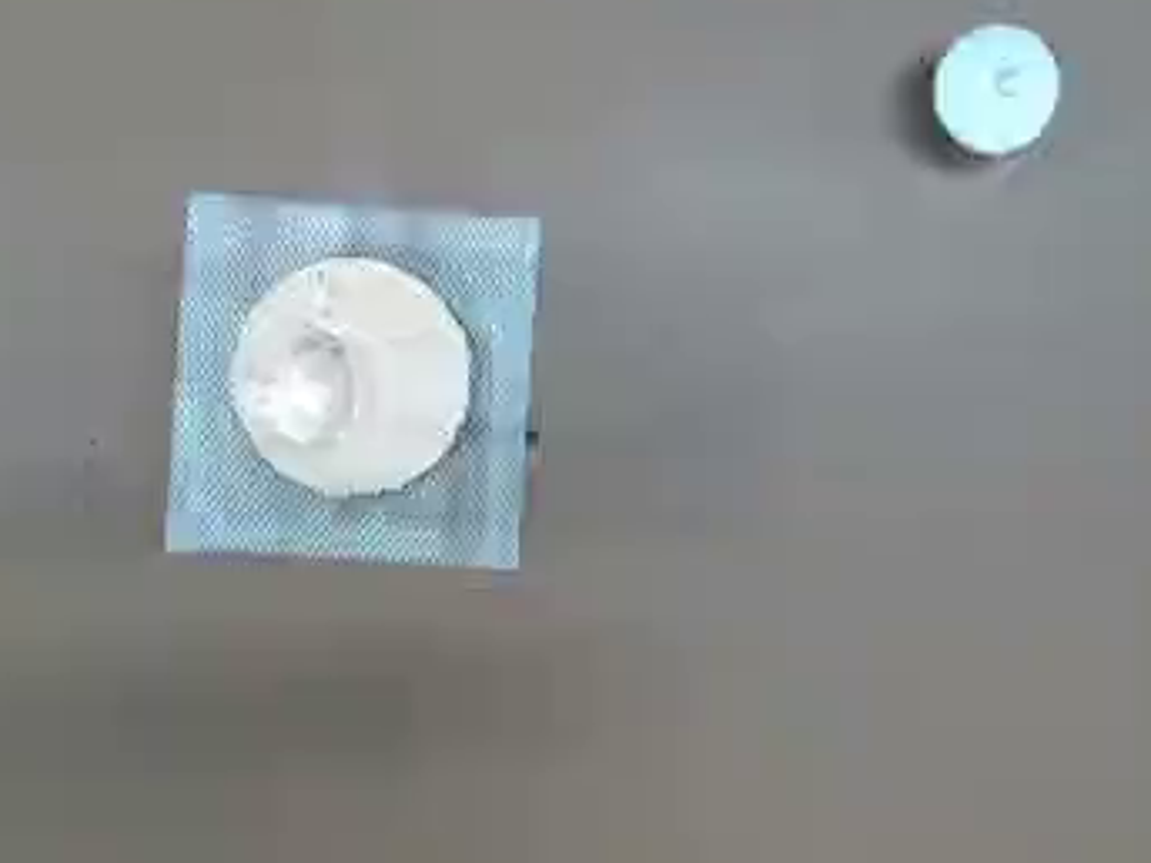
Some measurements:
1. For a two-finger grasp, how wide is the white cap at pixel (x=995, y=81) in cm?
5.0 centimeters
